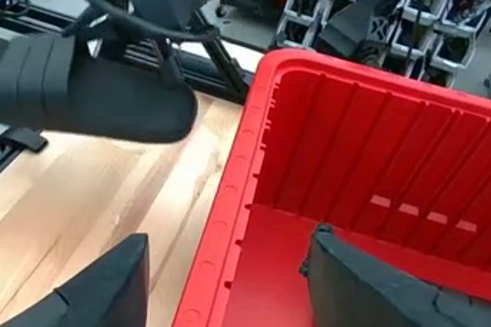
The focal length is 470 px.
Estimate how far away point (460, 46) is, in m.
2.136
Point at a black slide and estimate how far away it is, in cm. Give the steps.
Position in the image: (32, 83)
Opposite edges: (63, 131), (75, 38)
Apparent size = √((75 - 63)² + (131 - 38)²) = 94 px
Physical size ≈ 9.4 cm
Depth = focal length × physical size / apparent size = 470 × 9.4 / 94 = 47.0 cm
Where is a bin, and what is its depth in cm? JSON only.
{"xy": [476, 189], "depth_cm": 48.6}
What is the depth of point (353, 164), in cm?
50.7
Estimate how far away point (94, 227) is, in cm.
52.6
